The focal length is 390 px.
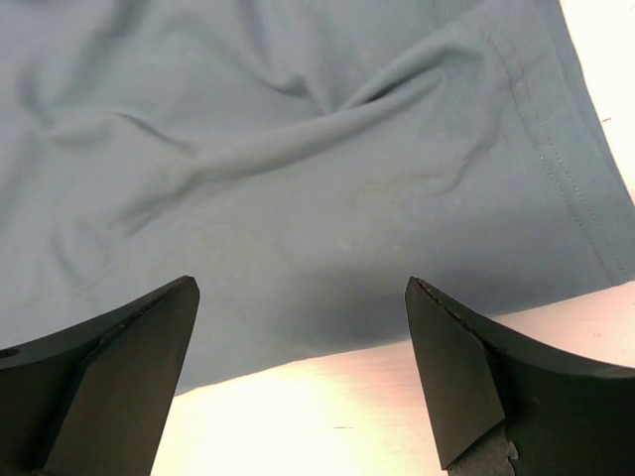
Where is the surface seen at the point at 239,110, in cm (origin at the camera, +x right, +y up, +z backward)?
(-4.7, 8.1, -23.5)

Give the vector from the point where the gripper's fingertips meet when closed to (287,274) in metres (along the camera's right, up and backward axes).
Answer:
(-0.013, -0.003, -0.097)

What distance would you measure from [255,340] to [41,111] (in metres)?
0.23

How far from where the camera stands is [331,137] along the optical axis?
22.2cm

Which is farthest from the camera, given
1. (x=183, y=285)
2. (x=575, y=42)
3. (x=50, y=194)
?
(x=50, y=194)

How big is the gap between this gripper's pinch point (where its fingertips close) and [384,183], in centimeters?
9.6

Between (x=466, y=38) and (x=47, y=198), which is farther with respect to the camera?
(x=47, y=198)

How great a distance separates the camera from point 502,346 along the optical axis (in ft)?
0.27

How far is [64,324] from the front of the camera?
1.017 feet

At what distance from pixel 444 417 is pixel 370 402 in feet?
0.48

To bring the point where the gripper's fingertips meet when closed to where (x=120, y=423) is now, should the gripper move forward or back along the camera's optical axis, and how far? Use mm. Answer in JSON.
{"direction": "back", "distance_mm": 57}

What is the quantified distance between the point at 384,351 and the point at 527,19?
7.54 inches

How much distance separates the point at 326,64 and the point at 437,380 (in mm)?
176

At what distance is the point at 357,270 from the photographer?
23.2cm

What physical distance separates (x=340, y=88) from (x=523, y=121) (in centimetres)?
9.6

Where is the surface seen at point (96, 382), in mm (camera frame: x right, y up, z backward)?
(-47, -30, -82)

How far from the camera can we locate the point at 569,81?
0.604 ft

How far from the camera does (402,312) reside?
23.0 centimetres

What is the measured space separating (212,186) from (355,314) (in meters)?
0.12

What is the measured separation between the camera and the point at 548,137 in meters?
0.19

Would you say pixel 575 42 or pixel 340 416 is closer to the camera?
pixel 575 42

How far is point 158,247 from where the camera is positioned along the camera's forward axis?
0.887 ft

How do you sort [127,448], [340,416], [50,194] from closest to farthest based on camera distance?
1. [127,448]
2. [340,416]
3. [50,194]

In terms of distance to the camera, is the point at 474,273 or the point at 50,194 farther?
the point at 50,194

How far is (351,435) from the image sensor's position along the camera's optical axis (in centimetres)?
25.6

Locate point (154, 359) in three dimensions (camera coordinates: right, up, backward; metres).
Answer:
(-0.047, -0.033, -0.111)

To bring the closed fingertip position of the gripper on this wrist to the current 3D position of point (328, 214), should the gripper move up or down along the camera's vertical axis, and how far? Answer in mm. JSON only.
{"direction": "up", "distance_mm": 34}
